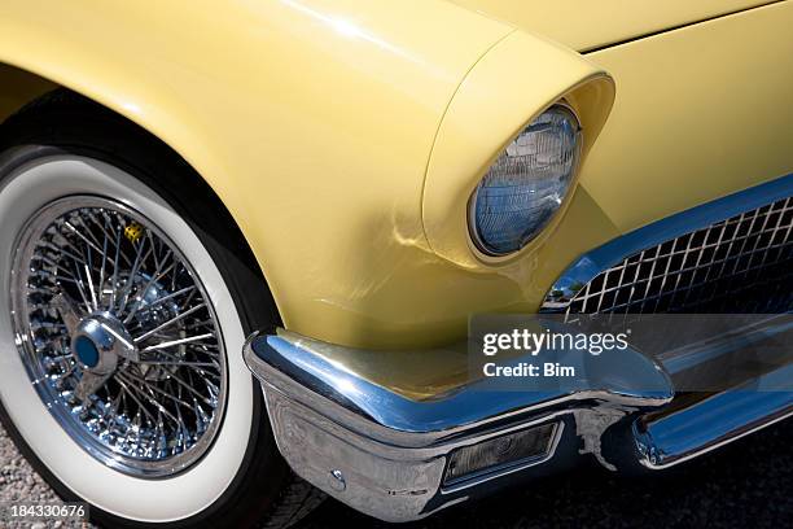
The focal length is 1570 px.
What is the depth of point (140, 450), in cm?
199.6
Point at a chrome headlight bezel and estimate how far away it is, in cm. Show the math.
Location: (561, 196)
Edges: (483, 254), (577, 114)
Apparent span = sqrt((577 - 483)^2 + (254 - 114)^2) = 169 px
Real span: about 17.5 cm
Depth = focal length * real span / apparent span = 1570 * 17.5 / 169 = 162.6 cm
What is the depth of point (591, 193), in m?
1.727
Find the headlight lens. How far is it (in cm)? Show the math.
Location: (526, 183)
Edges: (482, 250), (572, 112)
Apparent span = sqrt((572 - 482)^2 + (250 - 112)^2) = 165 px
Real span: about 17.0 cm
Depth = focal length * real span / apparent span = 1570 * 17.0 / 165 = 161.8 cm
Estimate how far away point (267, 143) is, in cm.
161.5
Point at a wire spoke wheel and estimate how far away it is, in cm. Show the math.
Location: (117, 336)
Edges: (55, 201), (179, 468)
Apparent span = sqrt((179 - 55)^2 + (468 - 201)^2) = 294 px
Real span: about 36.5 cm
Depth = focal length * real span / apparent span = 1570 * 36.5 / 294 = 194.9 cm
